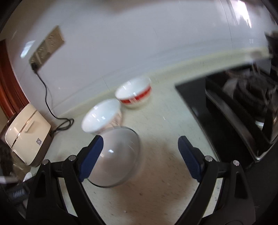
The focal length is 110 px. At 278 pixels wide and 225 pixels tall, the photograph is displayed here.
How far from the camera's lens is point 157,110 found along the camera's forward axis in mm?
272

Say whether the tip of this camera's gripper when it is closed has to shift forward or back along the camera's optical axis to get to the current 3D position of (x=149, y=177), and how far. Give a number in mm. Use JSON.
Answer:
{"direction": "forward", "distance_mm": 22}

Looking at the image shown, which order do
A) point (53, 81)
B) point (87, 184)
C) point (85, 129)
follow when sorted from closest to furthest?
point (87, 184)
point (85, 129)
point (53, 81)

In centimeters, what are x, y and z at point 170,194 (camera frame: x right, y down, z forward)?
(4.5, 12.8, 11.6)

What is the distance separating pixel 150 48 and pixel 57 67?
381mm

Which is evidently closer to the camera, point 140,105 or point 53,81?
point 140,105

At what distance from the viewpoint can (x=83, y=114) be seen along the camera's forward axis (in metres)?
0.436

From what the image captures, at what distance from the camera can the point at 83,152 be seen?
0.258ft

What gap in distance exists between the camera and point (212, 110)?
193mm

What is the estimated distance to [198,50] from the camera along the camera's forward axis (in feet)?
1.094

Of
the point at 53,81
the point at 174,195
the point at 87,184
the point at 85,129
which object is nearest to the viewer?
the point at 174,195

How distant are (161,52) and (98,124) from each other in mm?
319

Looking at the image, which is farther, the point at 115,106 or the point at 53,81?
the point at 53,81

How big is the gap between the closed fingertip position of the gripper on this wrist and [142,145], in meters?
0.089

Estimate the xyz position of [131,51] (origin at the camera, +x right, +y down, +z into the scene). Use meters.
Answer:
(-0.031, -0.199, 0.337)

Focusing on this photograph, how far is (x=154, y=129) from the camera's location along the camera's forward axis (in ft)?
0.757

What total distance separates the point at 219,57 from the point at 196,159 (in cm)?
47.3

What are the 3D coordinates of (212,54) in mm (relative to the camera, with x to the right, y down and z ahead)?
(303, -227, 335)

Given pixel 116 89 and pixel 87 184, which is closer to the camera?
pixel 87 184

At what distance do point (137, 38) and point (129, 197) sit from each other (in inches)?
16.76

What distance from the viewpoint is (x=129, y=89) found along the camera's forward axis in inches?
13.11

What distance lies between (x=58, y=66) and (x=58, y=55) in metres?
0.047

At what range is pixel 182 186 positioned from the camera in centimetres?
12.0

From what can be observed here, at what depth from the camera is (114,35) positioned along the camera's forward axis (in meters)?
0.293

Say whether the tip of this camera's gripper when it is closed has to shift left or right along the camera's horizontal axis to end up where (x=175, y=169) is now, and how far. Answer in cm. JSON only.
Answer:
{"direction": "right", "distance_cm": 5.6}

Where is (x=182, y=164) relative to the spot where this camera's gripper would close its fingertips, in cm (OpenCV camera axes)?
(6.8, 5.5, 1.9)

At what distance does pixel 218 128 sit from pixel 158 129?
0.417 feet
